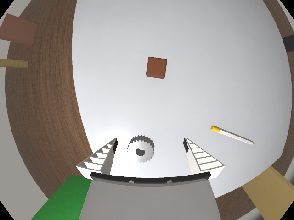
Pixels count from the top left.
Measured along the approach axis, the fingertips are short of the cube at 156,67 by 15 mm.
